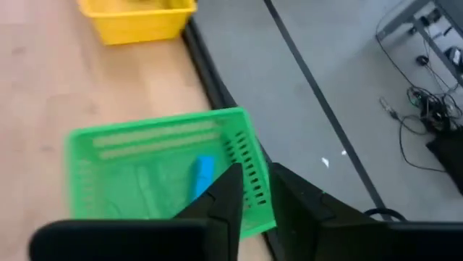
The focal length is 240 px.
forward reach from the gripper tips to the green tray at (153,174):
9.5 centimeters.
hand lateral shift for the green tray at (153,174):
8.5 centimeters to the left.
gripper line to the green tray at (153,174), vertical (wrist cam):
5.8 centimeters down.
